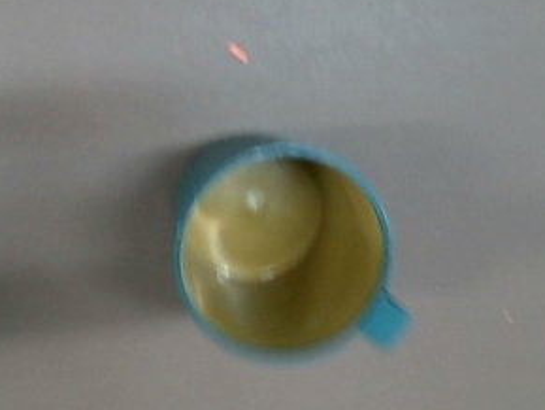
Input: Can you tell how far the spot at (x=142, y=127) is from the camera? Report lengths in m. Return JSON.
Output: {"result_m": 0.355}
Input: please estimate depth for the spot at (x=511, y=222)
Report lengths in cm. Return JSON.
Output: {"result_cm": 39.3}
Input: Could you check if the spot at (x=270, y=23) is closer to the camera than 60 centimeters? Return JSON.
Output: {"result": true}
